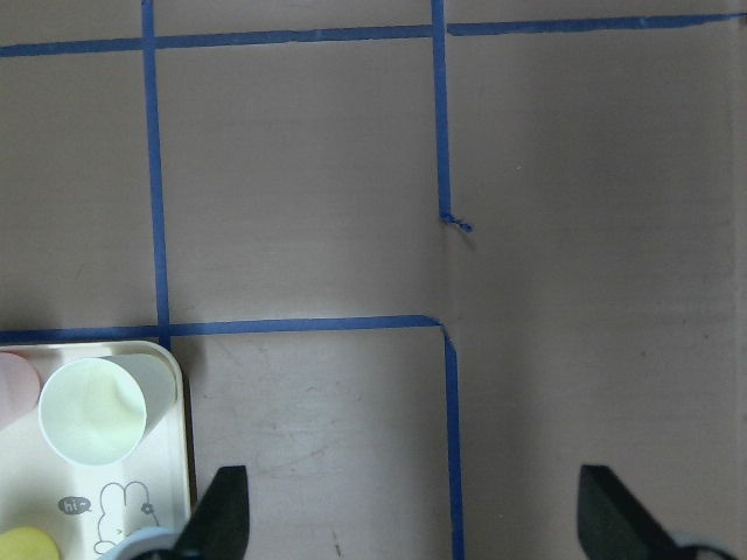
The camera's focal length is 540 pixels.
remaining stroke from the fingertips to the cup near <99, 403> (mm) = 279
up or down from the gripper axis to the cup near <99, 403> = down
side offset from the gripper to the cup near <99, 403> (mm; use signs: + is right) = -244
